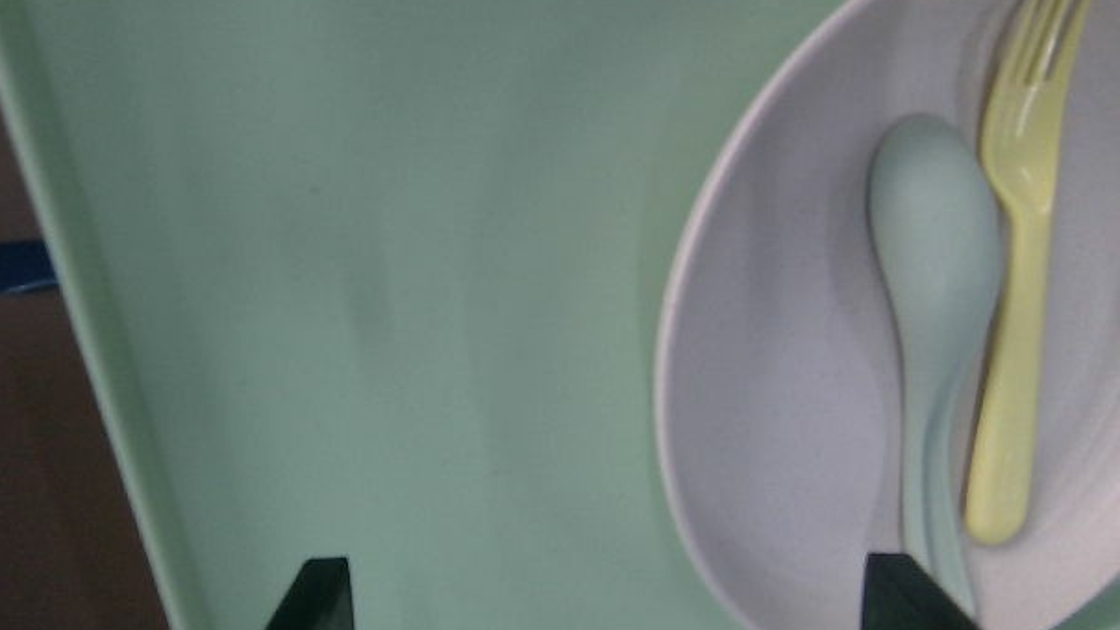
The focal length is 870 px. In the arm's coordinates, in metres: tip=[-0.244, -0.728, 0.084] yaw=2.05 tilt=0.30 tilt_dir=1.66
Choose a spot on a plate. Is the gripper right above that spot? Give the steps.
Plate: pixel (776, 354)
Spot straight below the gripper: (527, 455)
Error right in the picture ≈ 0.066 m
Error up in the picture ≈ 0.020 m
Picture right, in the arm's axes = (cos(yaw), sin(yaw)) = (cos(2.05), sin(2.05)) = (-0.461, 0.887)
Picture up, in the arm's axes = (-sin(yaw), cos(yaw)) = (-0.887, -0.461)
Move = error right × picture right + error up × picture up = 0.066 × (-0.461, 0.887) + 0.020 × (-0.887, -0.461) = (-0.048, 0.049) m
Target = tip + move = (-0.244, -0.728) + (-0.048, 0.049) = (-0.292, -0.679) m
Distance to move = √((-0.048)² + 0.049²) = 0.069 m
Lined up (within 0.02 m)? 0.069 ≥ 0.02, so no
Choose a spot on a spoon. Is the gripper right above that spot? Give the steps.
Spoon: pixel (932, 206)
Spot straight below the gripper: (527, 455)
Error right in the picture ≈ 0.100 m
Error up in the picture ≈ 0.057 m
Picture right, in the arm's axes = (cos(yaw), sin(yaw)) = (cos(2.05), sin(2.05)) = (-0.461, 0.887)
Picture up, in the arm's axes = (-sin(yaw), cos(yaw)) = (-0.887, -0.461)
Move = error right × picture right + error up × picture up = 0.100 × (-0.461, 0.887) + 0.057 × (-0.887, -0.461) = (-0.097, 0.062) m
Target = tip + move = (-0.244, -0.728) + (-0.097, 0.062) = (-0.341, -0.666) m
Distance to move = √((-0.097)² + 0.062²) = 0.115 m
Lined up (within 0.02 m)? 0.115 ≥ 0.02, so no
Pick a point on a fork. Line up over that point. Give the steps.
Fork: pixel (1028, 97)
Spot straight below the gripper: (527, 455)
Error right in the picture ≈ 0.131 m
Error up in the picture ≈ 0.083 m
Picture right, in the arm's axes = (cos(yaw), sin(yaw)) = (cos(2.05), sin(2.05)) = (-0.461, 0.887)
Picture up, in the arm's axes = (-sin(yaw), cos(yaw)) = (-0.887, -0.461)
Move = error right × picture right + error up × picture up = 0.131 × (-0.461, 0.887) + 0.083 × (-0.887, -0.461) = (-0.134, 0.078) m
Target = tip + move = (-0.244, -0.728) + (-0.134, 0.078) = (-0.378, -0.650) m
Distance to move = √((-0.134)² + 0.078²) = 0.155 m
Lined up already (within 0.02 m)? 0.155 ≥ 0.02, so no
